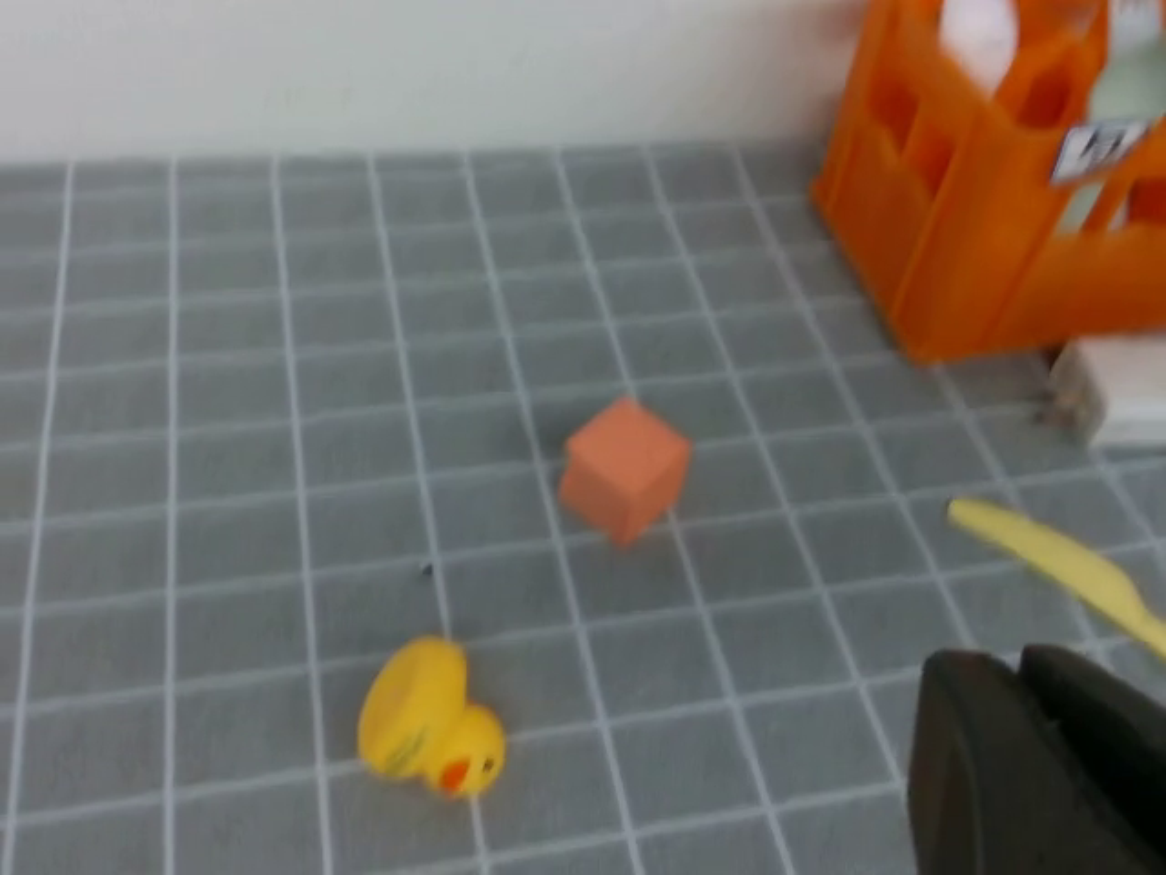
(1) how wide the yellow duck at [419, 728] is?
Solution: 4.9 centimetres
